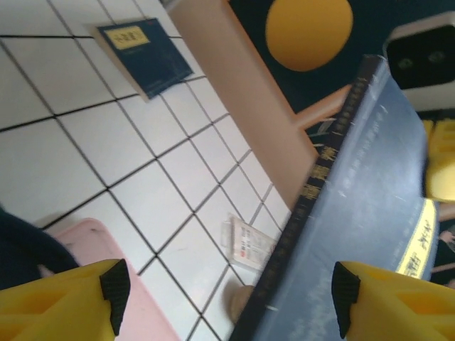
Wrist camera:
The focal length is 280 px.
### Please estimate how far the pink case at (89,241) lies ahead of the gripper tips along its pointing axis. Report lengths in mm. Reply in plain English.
The approach depth from the fingertips to the pink case at (89,241) is about 134 mm.

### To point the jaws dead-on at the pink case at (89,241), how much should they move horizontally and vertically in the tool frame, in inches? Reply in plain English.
The alignment correction needed for the pink case at (89,241) in gripper coordinates is 5.1 in to the left and 4.0 in down.

